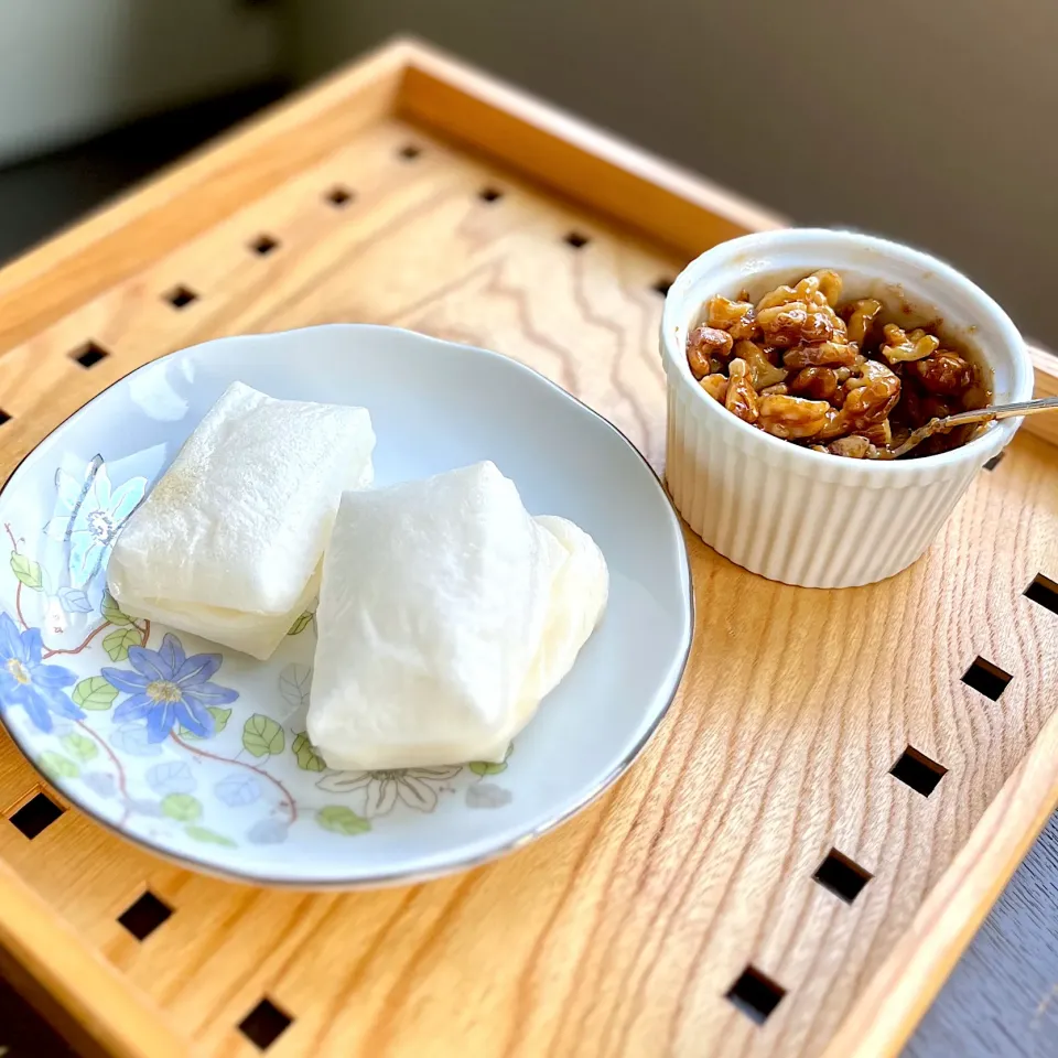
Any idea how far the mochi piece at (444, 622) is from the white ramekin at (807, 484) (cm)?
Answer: 9.4 cm.
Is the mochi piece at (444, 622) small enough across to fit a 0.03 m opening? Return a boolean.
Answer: False
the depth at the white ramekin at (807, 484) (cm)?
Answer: 42.1 cm.
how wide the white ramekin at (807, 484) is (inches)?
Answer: 3.4 in.
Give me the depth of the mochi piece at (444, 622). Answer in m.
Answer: 0.390 m.
